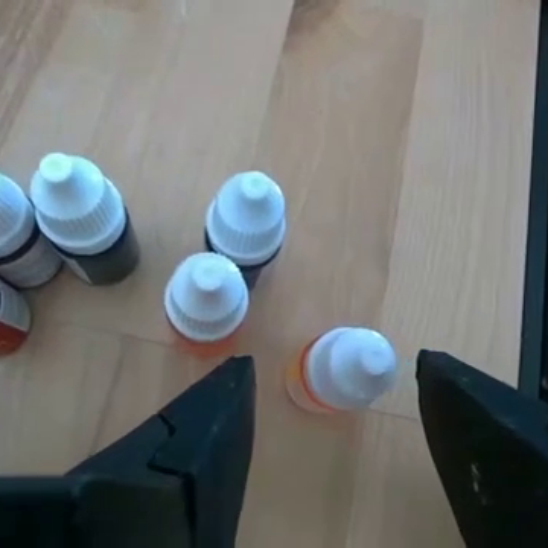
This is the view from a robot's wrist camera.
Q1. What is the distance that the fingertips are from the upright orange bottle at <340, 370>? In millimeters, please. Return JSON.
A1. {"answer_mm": 18}

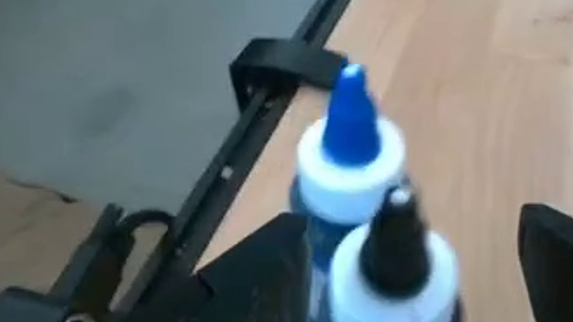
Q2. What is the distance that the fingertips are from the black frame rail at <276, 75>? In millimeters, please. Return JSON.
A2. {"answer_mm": 205}

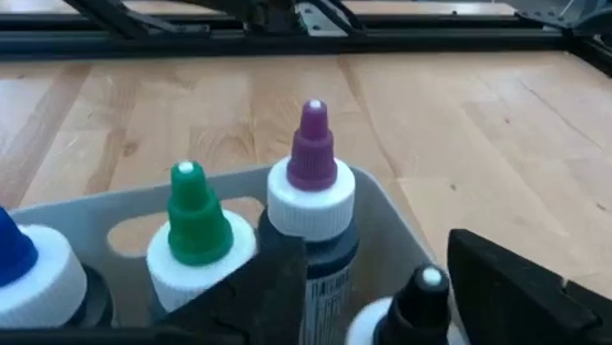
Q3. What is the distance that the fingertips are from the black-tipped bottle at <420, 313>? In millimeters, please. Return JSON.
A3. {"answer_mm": 31}

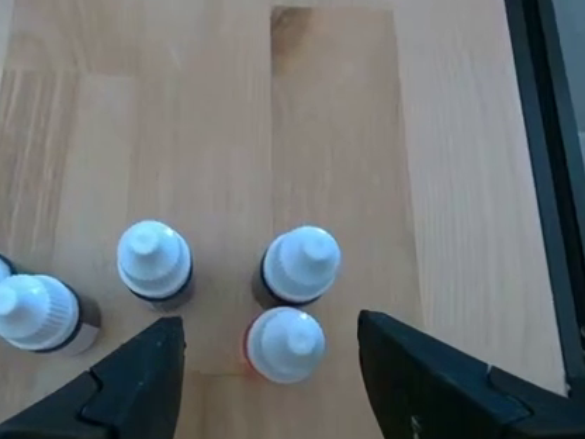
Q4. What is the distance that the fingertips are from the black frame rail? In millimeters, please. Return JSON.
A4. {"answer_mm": 117}

